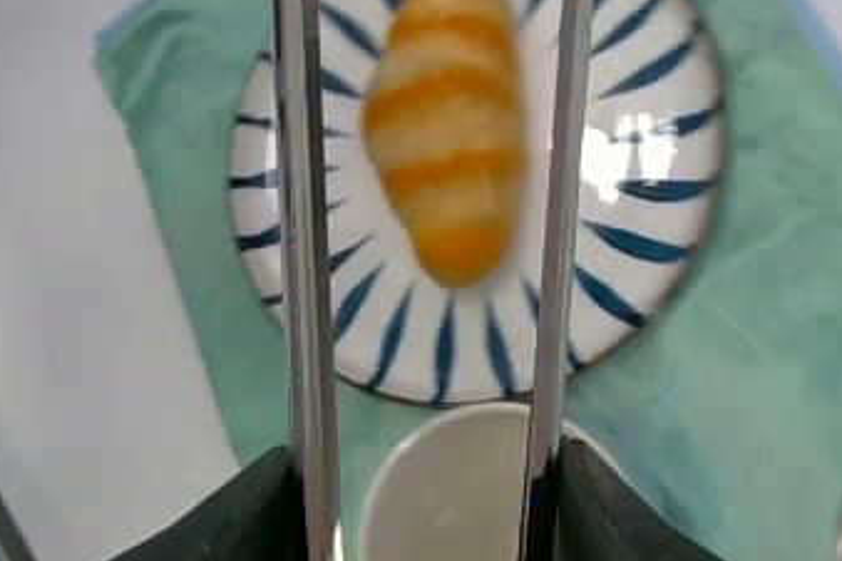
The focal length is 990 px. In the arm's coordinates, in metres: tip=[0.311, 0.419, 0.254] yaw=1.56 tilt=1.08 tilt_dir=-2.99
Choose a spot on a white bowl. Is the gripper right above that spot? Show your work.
White bowl: pixel (440, 525)
Spot straight below the gripper: (634, 492)
Error right in the image ≈ -0.044 m
Error up in the image ≈ -0.010 m
Image right, in the arm's axes = (cos(yaw), sin(yaw)) = (cos(1.56), sin(1.56)) = (0.011, 1.000)
Image up, in the arm's axes = (-sin(yaw), cos(yaw)) = (-1.000, 0.011)
Move = error right * image right + error up * image up = -0.044 * (0.011, 1.000) + (-0.010) * (-1.000, 0.011) = (0.010, -0.044) m
Goal = tip + move = (0.311, 0.419) + (0.010, -0.044) = (0.321, 0.375) m
Distance to move = sqrt(0.010^2 + (-0.044)^2) = 0.045 m
Lined up (within 0.02 m)? 0.045 >= 0.02, so no
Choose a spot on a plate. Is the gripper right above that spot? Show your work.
Plate: pixel (418, 341)
Spot straight below the gripper: (634, 492)
Error right in the image ≈ -0.080 m
Error up in the image ≈ 0.059 m
Image right, in the arm's axes = (cos(yaw), sin(yaw)) = (cos(1.56), sin(1.56)) = (0.011, 1.000)
Image up, in the arm's axes = (-sin(yaw), cos(yaw)) = (-1.000, 0.011)
Move = error right * image right + error up * image up = -0.080 * (0.011, 1.000) + 0.059 * (-1.000, 0.011) = (-0.060, -0.079) m
Goal = tip + move = (0.311, 0.419) + (-0.060, -0.079) = (0.251, 0.340) m
Distance to move = sqrt((-0.060)^2 + (-0.079)^2) = 0.099 m
Lined up (within 0.02 m)? 0.099 >= 0.02, so no
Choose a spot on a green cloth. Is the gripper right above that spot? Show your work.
Green cloth: pixel (825, 358)
Spot straight below the gripper: (634, 492)
Error right in the image ≈ 0.069 m
Error up in the image ≈ 0.044 m
Image right, in the arm's axes = (cos(yaw), sin(yaw)) = (cos(1.56), sin(1.56)) = (0.011, 1.000)
Image up, in the arm's axes = (-sin(yaw), cos(yaw)) = (-1.000, 0.011)
Move = error right * image right + error up * image up = 0.069 * (0.011, 1.000) + 0.044 * (-1.000, 0.011) = (-0.043, 0.069) m
Goal = tip + move = (0.311, 0.419) + (-0.043, 0.069) = (0.268, 0.488) m
Distance to move = sqrt((-0.043)^2 + 0.069^2) = 0.081 m
Lined up (within 0.02 m)? 0.081 >= 0.02, so no
